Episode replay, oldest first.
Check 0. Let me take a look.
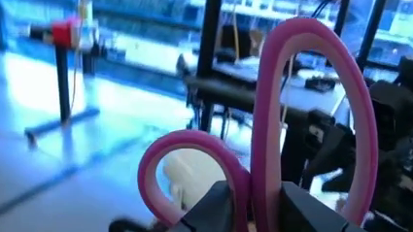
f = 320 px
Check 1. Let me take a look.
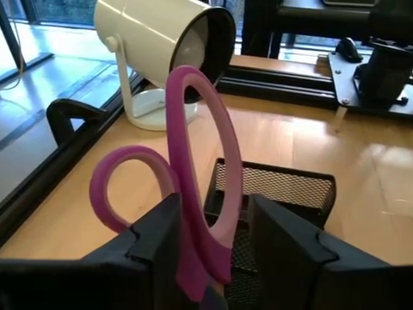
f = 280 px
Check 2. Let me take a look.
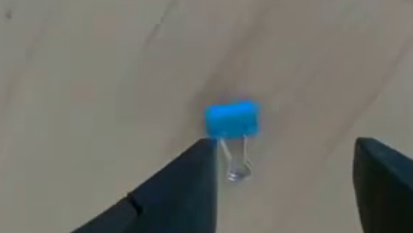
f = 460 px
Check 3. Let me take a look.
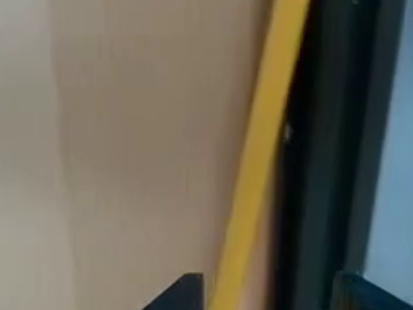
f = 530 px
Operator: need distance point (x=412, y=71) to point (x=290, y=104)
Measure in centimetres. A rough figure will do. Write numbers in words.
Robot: three centimetres
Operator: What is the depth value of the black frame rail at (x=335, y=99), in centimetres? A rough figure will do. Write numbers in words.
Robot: twelve centimetres
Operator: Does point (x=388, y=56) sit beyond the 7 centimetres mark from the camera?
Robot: yes
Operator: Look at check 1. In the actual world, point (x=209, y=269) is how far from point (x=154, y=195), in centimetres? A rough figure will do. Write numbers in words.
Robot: seventeen centimetres
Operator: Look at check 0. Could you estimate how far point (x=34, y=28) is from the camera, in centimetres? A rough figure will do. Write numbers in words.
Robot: two hundred twenty-nine centimetres
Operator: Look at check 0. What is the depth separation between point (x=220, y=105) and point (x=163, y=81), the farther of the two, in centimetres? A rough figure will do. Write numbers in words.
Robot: two hundred seventy-two centimetres
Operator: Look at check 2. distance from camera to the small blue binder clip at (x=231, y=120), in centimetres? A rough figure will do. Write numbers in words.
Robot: fourteen centimetres
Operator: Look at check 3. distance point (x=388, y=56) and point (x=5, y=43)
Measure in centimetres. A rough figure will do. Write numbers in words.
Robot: eight centimetres
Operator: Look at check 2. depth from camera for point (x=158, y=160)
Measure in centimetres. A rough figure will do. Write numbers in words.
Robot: fifteen centimetres
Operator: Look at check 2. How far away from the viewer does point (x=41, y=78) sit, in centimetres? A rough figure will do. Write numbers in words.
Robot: fourteen centimetres
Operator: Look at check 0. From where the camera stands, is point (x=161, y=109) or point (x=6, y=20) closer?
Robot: point (x=161, y=109)
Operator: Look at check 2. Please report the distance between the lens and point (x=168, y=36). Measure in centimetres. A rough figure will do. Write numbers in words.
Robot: fourteen centimetres
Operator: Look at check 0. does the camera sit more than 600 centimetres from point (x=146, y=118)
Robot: no
